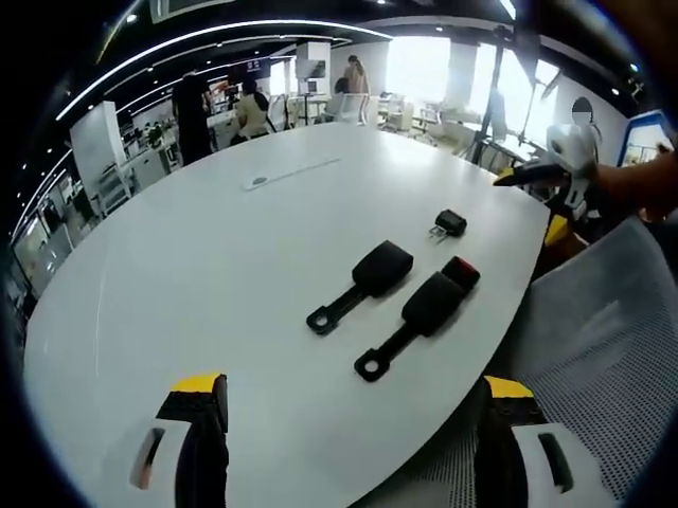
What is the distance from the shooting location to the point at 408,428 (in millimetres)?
168

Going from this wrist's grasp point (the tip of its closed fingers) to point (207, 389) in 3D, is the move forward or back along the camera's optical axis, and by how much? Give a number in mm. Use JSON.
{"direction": "back", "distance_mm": 45}

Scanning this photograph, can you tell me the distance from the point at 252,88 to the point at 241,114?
0.298 meters

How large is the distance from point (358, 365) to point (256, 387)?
10.6 cm

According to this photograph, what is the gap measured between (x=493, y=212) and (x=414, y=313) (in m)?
0.374

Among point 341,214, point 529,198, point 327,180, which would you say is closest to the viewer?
point 341,214

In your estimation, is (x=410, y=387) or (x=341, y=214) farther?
(x=341, y=214)

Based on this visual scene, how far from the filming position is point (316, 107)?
8.868 ft

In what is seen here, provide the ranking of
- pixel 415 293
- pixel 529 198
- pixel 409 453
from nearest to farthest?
pixel 409 453 < pixel 415 293 < pixel 529 198

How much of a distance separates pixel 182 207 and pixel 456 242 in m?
0.572

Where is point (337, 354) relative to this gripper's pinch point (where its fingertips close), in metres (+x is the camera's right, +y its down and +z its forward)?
(-0.015, 0.029, 0.104)

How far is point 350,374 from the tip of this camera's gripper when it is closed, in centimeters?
10.1

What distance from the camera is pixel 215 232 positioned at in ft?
1.115

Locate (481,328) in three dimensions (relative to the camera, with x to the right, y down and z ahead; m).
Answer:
(0.167, 0.075, 0.240)

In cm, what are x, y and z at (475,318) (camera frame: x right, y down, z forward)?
(16.2, 6.3, 25.1)

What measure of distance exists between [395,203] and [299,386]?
352 mm

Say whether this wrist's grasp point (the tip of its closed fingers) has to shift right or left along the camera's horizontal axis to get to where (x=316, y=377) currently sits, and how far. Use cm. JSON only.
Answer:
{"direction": "left", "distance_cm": 3.6}

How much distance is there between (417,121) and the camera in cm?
337.2

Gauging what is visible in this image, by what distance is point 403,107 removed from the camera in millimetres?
3232

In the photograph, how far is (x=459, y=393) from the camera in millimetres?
189

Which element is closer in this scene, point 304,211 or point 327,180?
point 304,211

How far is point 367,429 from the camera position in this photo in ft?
0.552

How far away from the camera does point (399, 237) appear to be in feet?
1.132

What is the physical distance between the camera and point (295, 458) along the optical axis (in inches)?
5.66

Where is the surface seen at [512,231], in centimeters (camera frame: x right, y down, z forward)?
(35.4, -8.3, 38.8)

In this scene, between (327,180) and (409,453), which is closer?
(409,453)

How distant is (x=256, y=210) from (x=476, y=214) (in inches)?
17.51
